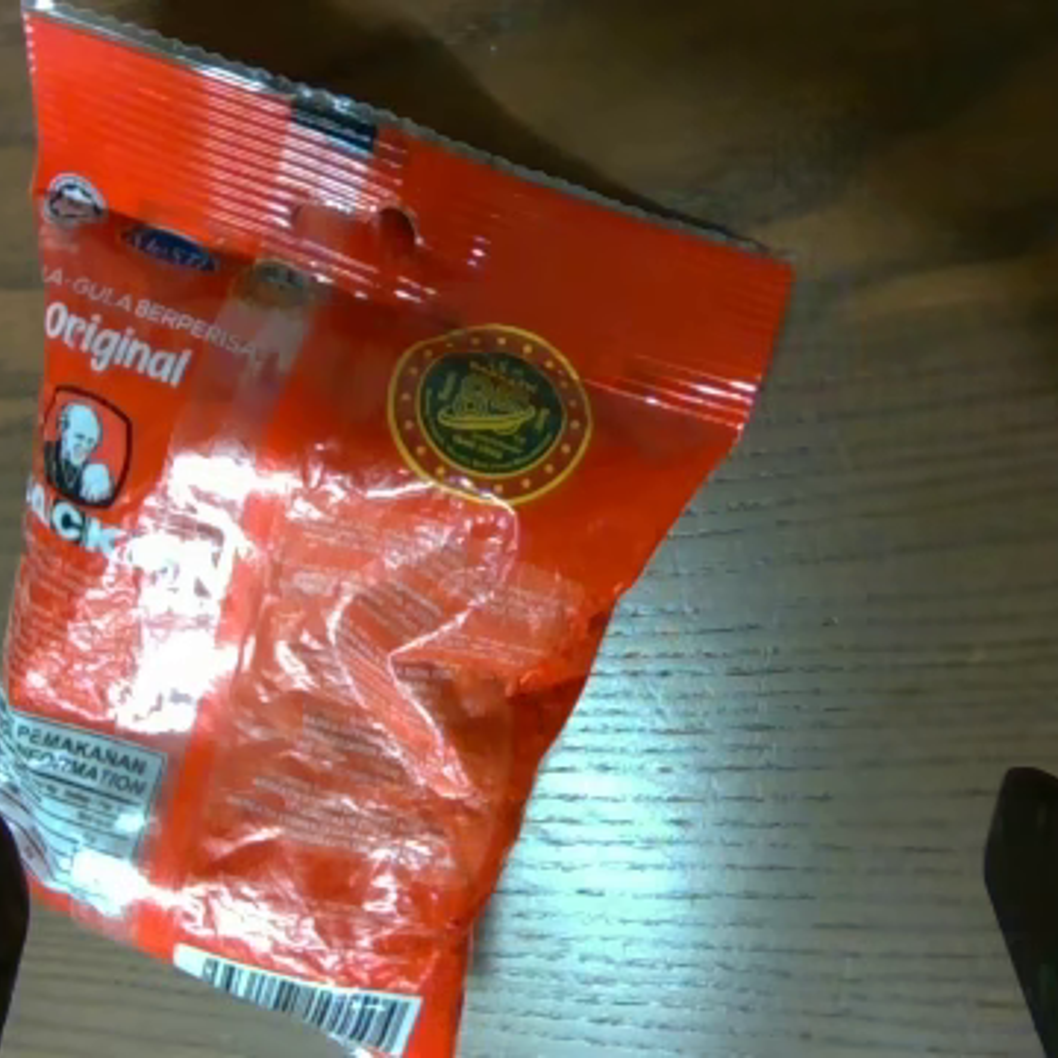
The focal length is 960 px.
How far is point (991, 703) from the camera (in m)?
0.153
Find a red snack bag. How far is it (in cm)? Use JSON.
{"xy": [409, 362], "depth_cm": 13.6}
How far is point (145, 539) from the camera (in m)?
0.141
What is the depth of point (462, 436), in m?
0.134
